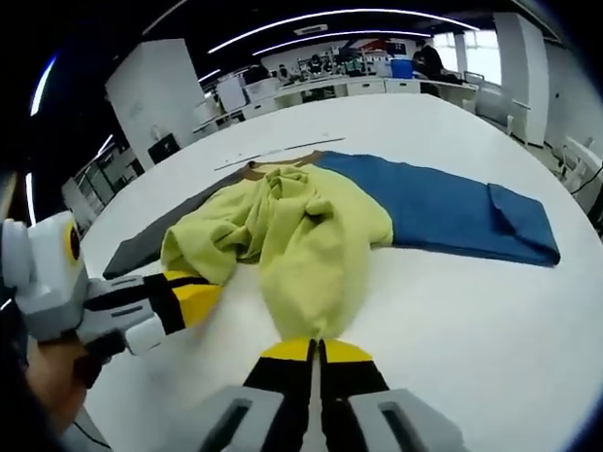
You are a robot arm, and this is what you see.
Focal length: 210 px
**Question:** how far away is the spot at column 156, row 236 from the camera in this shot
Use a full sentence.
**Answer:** The camera is separated from the spot at column 156, row 236 by 29.1cm.

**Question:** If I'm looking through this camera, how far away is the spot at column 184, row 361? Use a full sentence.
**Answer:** From where the picture was taken, the spot at column 184, row 361 is about 12.6cm away.

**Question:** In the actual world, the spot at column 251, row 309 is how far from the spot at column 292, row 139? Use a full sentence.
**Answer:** distance from the spot at column 251, row 309 to the spot at column 292, row 139 is roughly 38.8cm

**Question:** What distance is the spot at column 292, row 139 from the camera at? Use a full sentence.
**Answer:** The distance from the camera to the spot at column 292, row 139 is 43.5cm.

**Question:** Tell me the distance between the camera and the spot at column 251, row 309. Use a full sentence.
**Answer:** The range from the camera to the spot at column 251, row 309 is 15.0cm.

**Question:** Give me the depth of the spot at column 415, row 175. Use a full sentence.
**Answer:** Measured from the camera, the spot at column 415, row 175 is 22.2cm away.

